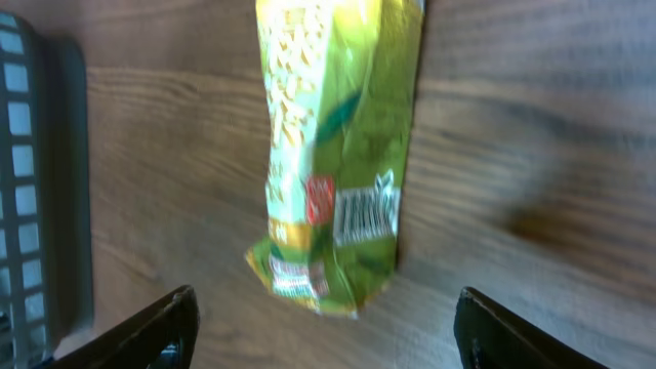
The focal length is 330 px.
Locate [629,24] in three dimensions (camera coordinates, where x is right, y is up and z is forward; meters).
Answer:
(0.086, 0.045, 0.094)

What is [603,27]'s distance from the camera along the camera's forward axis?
97mm

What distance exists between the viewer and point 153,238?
272 mm

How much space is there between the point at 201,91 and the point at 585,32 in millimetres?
196

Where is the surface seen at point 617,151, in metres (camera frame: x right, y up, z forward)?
(0.087, 0.009, 0.098)

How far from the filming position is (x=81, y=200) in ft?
1.126

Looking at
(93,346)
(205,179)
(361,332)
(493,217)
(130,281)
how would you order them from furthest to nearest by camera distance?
1. (130,281)
2. (205,179)
3. (361,332)
4. (493,217)
5. (93,346)

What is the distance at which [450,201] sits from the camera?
0.128 meters

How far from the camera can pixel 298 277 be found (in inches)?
4.17

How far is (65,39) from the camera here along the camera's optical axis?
1.046 feet

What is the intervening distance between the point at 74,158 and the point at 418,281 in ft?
1.169

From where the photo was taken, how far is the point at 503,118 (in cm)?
11.4

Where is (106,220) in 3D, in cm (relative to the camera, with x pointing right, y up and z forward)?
(-21.7, -3.8, 32.7)

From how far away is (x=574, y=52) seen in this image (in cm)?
10.1

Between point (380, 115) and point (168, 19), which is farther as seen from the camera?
point (168, 19)

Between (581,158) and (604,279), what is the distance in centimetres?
3.8

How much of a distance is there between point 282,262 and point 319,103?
0.052 metres

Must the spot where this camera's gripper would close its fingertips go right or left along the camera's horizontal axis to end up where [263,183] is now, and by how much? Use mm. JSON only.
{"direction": "left", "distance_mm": 34}

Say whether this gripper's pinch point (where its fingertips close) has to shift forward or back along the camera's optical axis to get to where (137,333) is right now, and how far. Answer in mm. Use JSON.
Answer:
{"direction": "back", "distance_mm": 29}

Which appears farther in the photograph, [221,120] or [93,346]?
[221,120]

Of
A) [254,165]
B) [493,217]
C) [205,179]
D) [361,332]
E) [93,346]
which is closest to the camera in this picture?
[93,346]

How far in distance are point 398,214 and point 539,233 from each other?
0.050m

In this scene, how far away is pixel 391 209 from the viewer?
5.32 inches

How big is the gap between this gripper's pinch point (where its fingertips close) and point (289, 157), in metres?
0.044

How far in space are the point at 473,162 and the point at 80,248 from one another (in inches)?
15.70

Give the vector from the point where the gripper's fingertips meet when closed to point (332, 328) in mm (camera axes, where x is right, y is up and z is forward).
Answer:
(4, -39, 74)

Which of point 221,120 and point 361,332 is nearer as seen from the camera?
point 361,332
